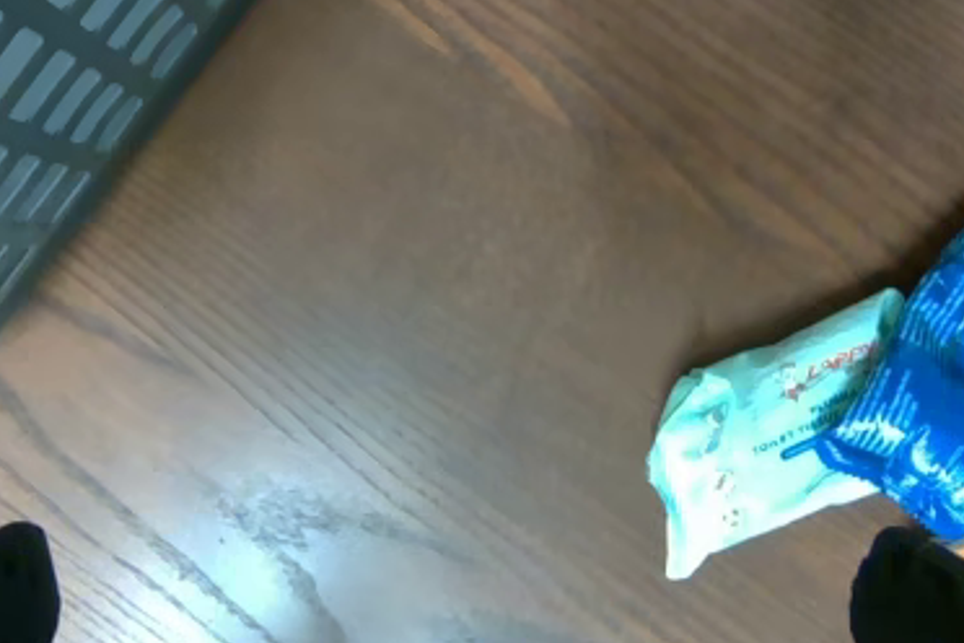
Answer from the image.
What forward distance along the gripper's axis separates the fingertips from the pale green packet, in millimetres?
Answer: 187 millimeters
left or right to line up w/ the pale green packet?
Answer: right
